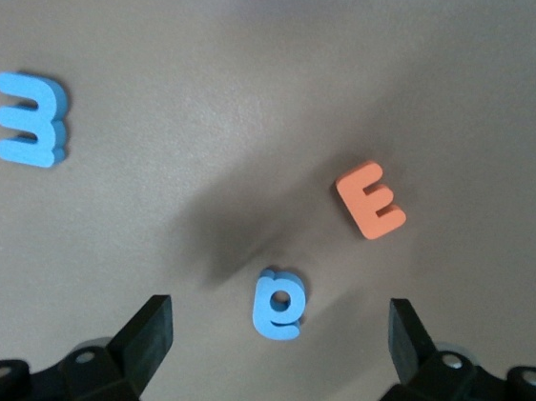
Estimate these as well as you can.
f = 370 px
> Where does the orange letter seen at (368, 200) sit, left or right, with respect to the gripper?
right
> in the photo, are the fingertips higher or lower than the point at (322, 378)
higher
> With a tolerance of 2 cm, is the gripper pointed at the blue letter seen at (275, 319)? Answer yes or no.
yes
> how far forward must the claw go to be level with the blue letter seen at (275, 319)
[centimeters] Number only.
1.0
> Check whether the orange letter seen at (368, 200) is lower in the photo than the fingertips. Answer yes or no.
no
